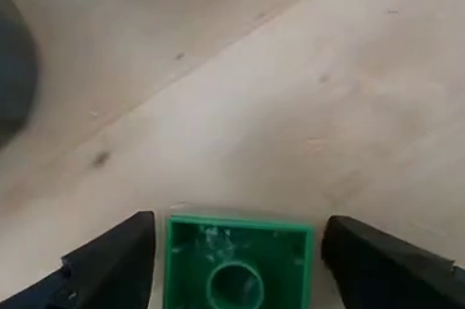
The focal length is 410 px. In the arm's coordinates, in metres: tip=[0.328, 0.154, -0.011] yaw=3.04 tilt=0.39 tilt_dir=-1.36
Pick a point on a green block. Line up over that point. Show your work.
Green block: at (236, 260)
Going straight down, the gripper lands at: (242, 238)
Offset right in the picture ≈ -0.001 m
Offset up in the picture ≈ -0.003 m
Picture right, in the arm's axes = (cos(yaw), sin(yaw)) = (cos(3.04), sin(3.04)) = (-0.995, 0.101)
Picture up, in the arm's axes = (-sin(yaw), cos(yaw)) = (-0.101, -0.995)
Move = offset right × picture right + offset up × picture up = -0.001 × (-0.995, 0.101) + (-0.003) × (-0.101, -0.995) = (0.001, 0.003) m
New position = tip + move = (0.328, 0.154) + (0.001, 0.003) = (0.329, 0.157) m
Distance to move = √(0.001² + 0.003²) = 0.003 m
Already lined up (within 0.02 m)? 0.003 < 0.02, so yes
